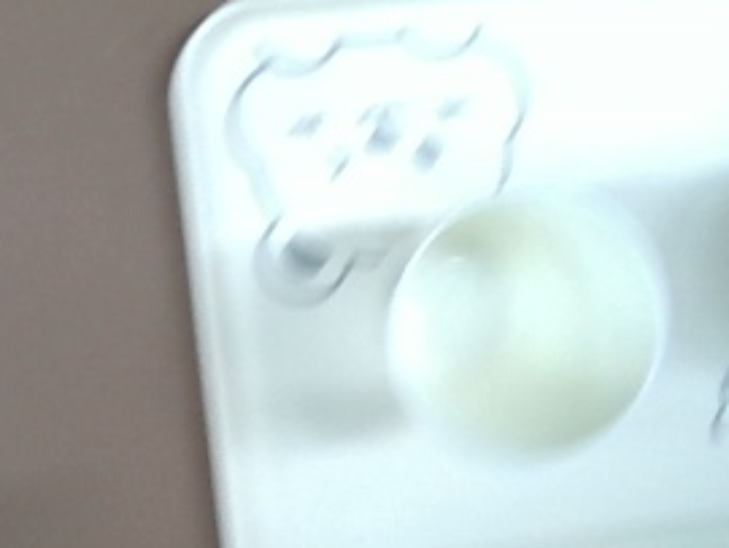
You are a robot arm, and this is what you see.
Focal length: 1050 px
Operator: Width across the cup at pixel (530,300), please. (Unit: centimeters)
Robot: About 9.1 centimeters across.
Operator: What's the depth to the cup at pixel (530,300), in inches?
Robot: It's roughly 14.5 inches from the lens.
